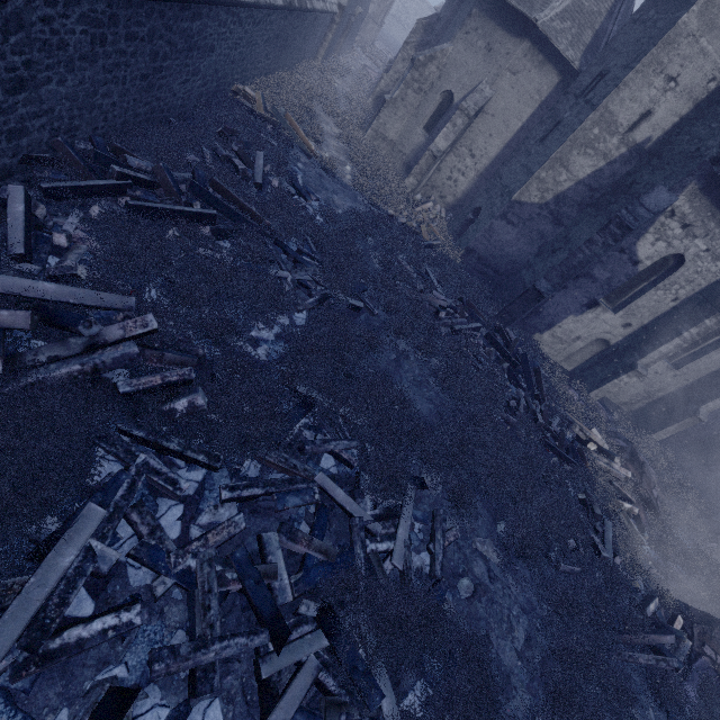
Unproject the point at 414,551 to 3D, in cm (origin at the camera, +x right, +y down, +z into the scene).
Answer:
(89, 312, 586)

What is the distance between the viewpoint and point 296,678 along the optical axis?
3.89 metres

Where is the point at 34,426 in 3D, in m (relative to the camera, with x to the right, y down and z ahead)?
(-3.44, 0.71, 3.80)

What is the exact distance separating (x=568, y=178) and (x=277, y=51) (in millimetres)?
12285

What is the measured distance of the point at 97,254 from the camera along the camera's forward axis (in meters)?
5.67

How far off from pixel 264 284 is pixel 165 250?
1795mm

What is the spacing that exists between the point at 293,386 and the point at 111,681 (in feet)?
13.4

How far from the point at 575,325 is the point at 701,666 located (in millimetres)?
10161

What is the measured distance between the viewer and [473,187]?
17.1 metres

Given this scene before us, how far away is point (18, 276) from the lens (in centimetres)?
441

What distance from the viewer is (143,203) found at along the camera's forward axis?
6445 millimetres

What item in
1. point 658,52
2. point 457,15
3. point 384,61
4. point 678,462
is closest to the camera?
point 658,52

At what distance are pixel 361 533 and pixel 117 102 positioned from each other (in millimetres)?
8907

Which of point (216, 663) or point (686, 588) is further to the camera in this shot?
point (686, 588)

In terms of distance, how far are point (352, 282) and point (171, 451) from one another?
625 centimetres

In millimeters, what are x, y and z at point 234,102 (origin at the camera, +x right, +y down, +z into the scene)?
(-3838, -7866, 11016)

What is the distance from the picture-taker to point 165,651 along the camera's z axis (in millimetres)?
3434

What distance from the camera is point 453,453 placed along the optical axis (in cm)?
752

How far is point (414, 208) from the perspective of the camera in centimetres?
1539

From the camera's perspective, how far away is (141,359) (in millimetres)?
4629

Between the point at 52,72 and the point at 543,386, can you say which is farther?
the point at 543,386

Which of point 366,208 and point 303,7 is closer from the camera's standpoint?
point 366,208

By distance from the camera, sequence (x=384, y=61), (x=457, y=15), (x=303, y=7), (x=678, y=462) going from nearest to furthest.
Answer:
1. (x=303, y=7)
2. (x=678, y=462)
3. (x=457, y=15)
4. (x=384, y=61)
